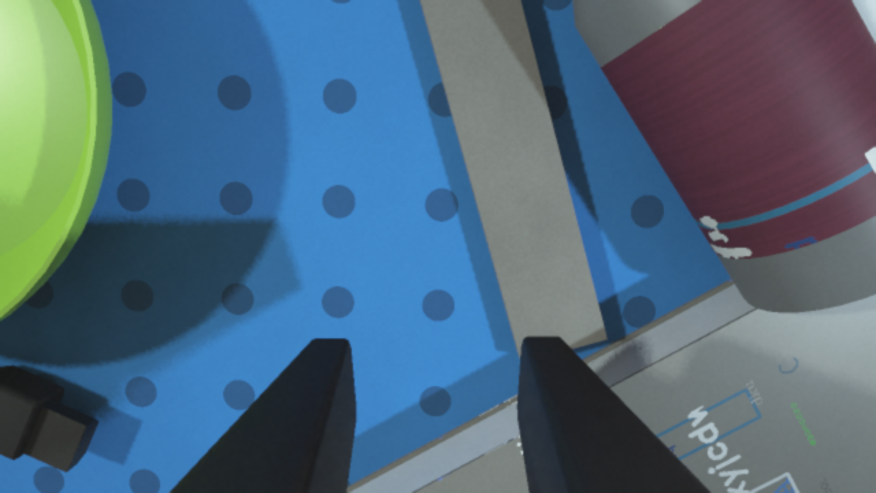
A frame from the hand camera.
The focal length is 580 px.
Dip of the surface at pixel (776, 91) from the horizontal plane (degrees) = 15
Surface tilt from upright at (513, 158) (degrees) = 90
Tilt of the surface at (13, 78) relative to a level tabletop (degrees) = 0
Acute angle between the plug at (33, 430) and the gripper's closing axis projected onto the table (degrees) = 26
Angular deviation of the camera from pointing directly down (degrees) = 8
